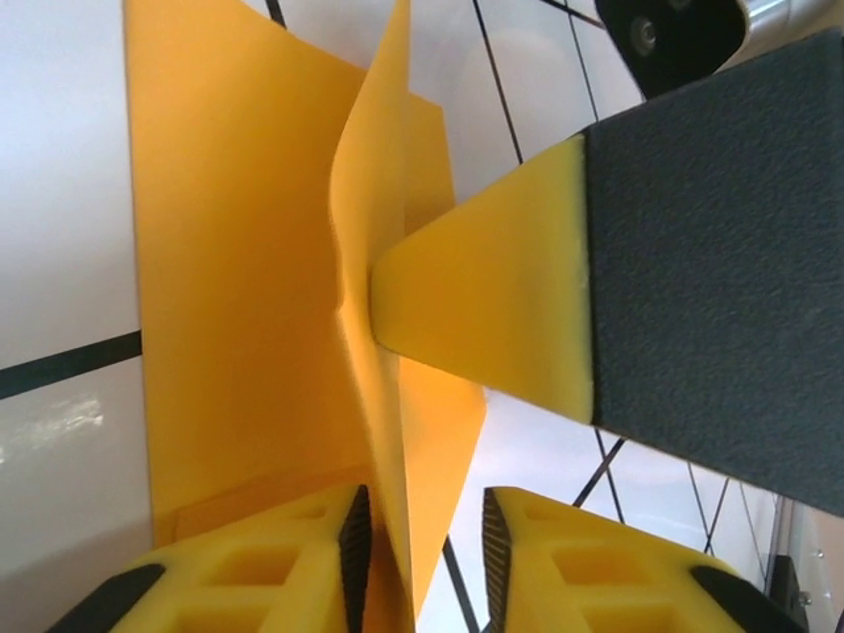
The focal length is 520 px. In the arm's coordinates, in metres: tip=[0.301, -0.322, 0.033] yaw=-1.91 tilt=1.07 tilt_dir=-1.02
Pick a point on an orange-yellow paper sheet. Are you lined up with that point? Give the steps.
Orange-yellow paper sheet: pixel (277, 402)
Where the gripper would land if it went straight down: (336, 504)
Error right in the image ≈ -0.016 m
Error up in the image ≈ 0.020 m
Image right, in the arm's axes = (cos(yaw), sin(yaw)) = (cos(-1.91), sin(-1.91)) = (-0.333, -0.943)
Image up, in the arm's axes = (-sin(yaw), cos(yaw)) = (0.943, -0.333)
Move = error right · image right + error up · image up = -0.016 · (-0.333, -0.943) + 0.020 · (0.943, -0.333) = (0.024, 0.008) m
Target = tip + move = (0.301, -0.322) + (0.024, 0.008) = (0.325, -0.314) m
Length of the move = √(0.024² + 0.008²) = 0.025 m
Lined up (within 0.02 m)? 0.025 ≥ 0.02, so no
